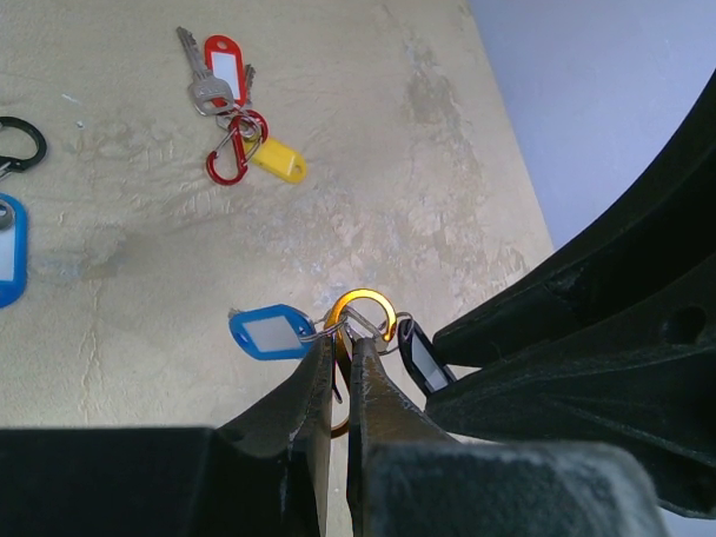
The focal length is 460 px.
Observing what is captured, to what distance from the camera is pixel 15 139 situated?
0.667 ft

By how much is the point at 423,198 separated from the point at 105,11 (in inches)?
10.00

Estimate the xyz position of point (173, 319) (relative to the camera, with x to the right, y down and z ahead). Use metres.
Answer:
(-0.094, 0.026, 0.235)

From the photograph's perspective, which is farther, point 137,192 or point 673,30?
point 673,30

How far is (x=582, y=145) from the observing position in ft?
1.712

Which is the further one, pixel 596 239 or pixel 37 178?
pixel 37 178

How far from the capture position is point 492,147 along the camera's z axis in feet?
1.629

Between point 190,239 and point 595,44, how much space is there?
471 mm

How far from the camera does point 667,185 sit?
0.369 ft

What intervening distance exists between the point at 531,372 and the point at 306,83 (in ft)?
0.908

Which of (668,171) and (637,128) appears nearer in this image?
(668,171)

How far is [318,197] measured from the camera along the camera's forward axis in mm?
316

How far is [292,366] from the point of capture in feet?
0.910

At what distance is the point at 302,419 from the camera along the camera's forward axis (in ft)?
0.266

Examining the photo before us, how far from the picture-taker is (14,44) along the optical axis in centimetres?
21.1

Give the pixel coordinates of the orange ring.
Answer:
(368, 293)

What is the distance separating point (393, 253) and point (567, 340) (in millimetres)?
246

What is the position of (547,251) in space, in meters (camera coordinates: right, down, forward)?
(0.226, -0.020, 0.541)
